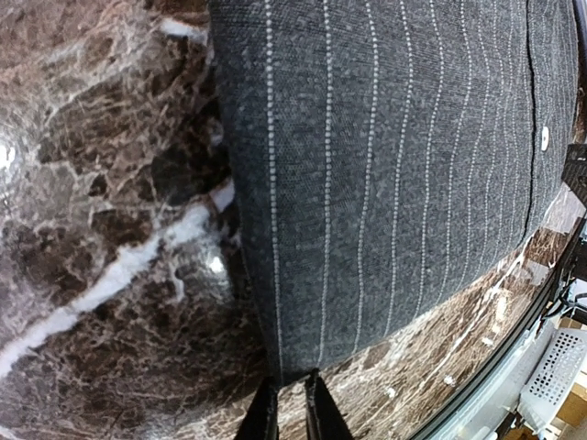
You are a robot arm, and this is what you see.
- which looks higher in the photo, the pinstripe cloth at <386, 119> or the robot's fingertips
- The pinstripe cloth at <386, 119>
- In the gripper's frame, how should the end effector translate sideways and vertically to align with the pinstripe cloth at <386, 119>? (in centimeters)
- 2.6 centimeters right, then 8.0 centimeters up
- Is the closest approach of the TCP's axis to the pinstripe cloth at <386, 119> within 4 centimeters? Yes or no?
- No
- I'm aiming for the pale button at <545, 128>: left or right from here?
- Right
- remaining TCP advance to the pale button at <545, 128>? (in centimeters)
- Roughly 9.1 centimeters
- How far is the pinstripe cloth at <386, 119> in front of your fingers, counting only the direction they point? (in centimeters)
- Roughly 2.4 centimeters
